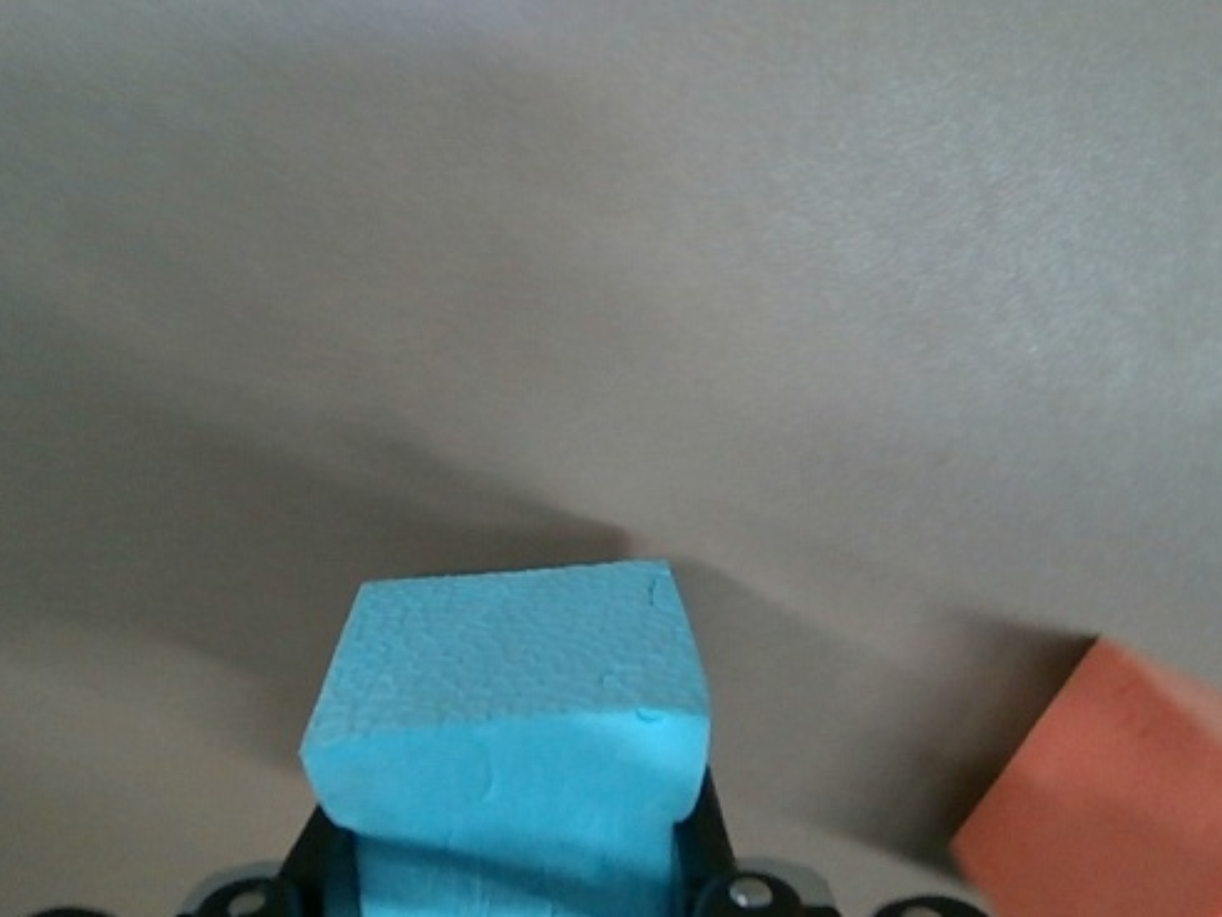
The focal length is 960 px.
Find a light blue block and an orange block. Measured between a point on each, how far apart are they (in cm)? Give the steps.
Light blue block: at (507, 736), depth ≈ 12.7 cm
Orange block: at (1173, 846), depth ≈ 16.4 cm
Difference across the image ≈ 11.6 cm
Depth difference = 16.4 - 12.7 = 3.7 cm
Distance = √(difference across the image² + depth difference²) = √(11.6² + 3.7²) = 12.2 cm
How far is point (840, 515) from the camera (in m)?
0.20
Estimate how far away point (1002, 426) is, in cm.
19.0
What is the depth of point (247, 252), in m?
0.18
